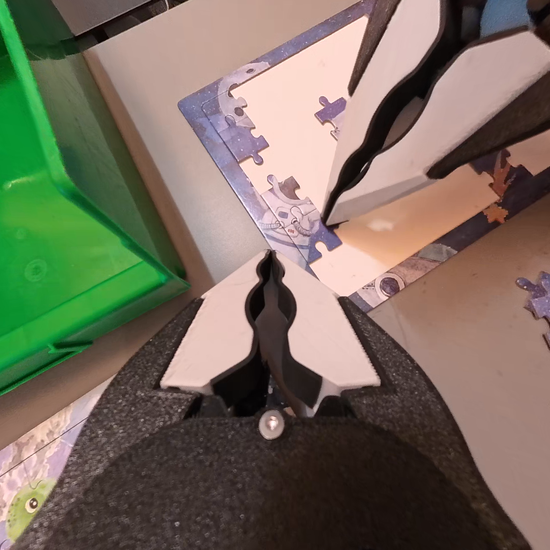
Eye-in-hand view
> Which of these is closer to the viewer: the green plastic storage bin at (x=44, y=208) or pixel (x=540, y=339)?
pixel (x=540, y=339)
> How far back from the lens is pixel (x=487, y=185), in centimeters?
approximately 15.8 cm
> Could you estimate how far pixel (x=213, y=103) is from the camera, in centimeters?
approximately 18.6 cm
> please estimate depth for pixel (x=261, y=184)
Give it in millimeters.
approximately 169 mm
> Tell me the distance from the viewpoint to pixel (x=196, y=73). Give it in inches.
approximately 7.6 in
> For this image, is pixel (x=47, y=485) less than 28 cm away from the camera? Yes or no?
yes
